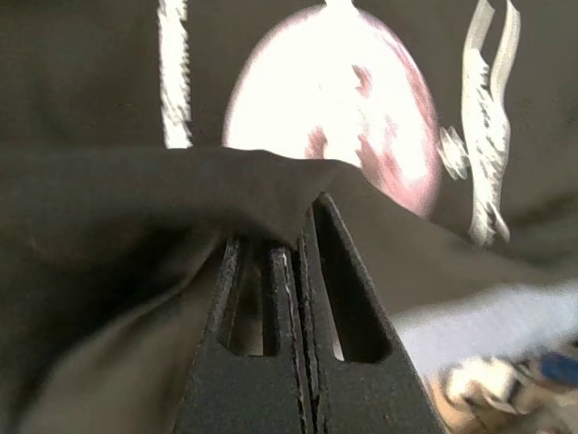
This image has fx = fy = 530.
Q: Tell me how far into the scene pixel x=477, y=91 sits, measured from the camera.
A: 311mm
Q: How much distance separates the camera from pixel x=482, y=18?
A: 306mm
Q: Which of these two is further from the camera: pixel x=426, y=61, pixel x=219, y=132?
A: pixel x=426, y=61
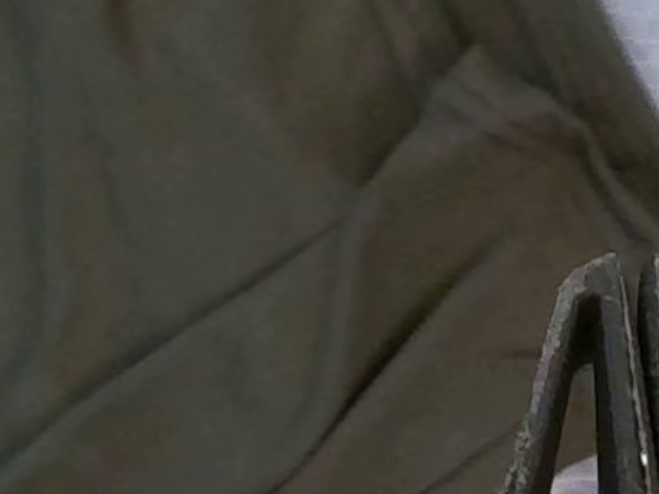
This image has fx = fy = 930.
Q: Tell me how far into the scene pixel x=9, y=73 sits, measured from the camera.
A: 327mm
Q: How much distance separates the camera from pixel x=312, y=10?
A: 291mm
Q: Which of these two is further from the camera: pixel x=168, y=266, pixel x=603, y=0?
A: pixel x=168, y=266
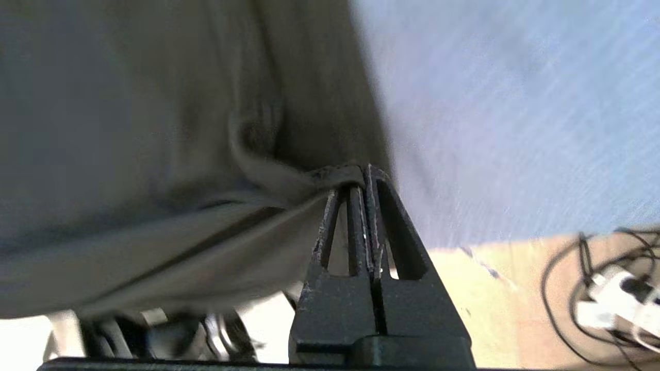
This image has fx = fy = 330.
Q: Tell me how far into the scene pixel x=276, y=101 sits, measured from the camera.
A: 149mm
Q: How much distance separates the camera from pixel x=436, y=68?
A: 152mm
Q: Which of these two is further from the camera: pixel x=180, y=99, pixel x=56, y=267?
A: pixel x=56, y=267
